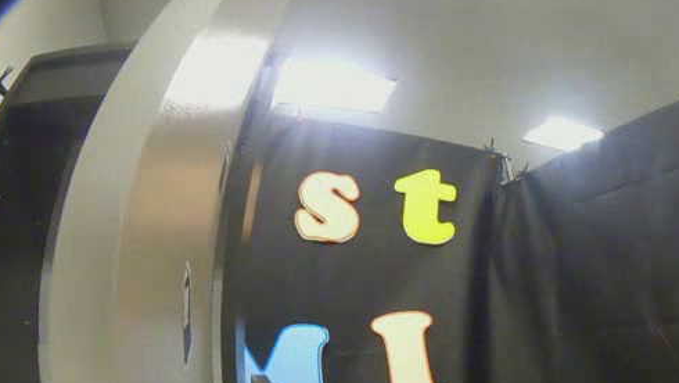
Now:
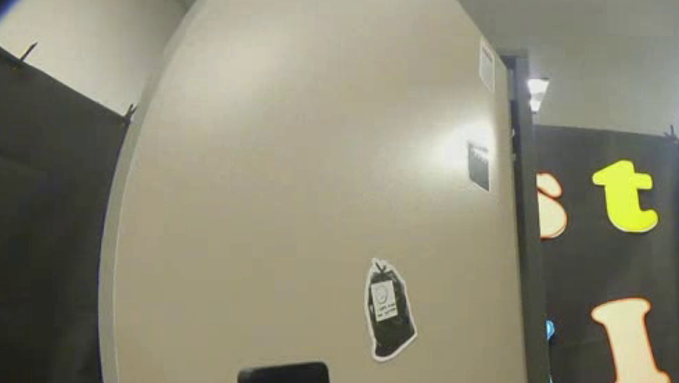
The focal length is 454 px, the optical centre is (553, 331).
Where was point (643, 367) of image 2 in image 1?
[420, 382]
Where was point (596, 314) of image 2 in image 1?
[375, 325]
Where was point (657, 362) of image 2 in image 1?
[434, 379]
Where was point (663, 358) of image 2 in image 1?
[441, 375]
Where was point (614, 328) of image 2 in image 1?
[392, 340]
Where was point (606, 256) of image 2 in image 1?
[393, 265]
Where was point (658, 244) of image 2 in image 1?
[451, 258]
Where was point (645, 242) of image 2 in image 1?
[437, 254]
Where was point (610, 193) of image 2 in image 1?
[409, 202]
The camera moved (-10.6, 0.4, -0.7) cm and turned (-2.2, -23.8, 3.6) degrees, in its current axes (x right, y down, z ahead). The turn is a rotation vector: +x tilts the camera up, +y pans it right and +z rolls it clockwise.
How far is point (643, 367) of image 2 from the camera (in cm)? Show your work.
Match in image 1: (420, 382)
Lens distortion: too large to triangulate
Depth by eye ≈ 153.2 cm
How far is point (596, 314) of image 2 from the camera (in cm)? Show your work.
Match in image 1: (375, 325)
Lens distortion: too large to triangulate
Depth by eye ≈ 158.2 cm
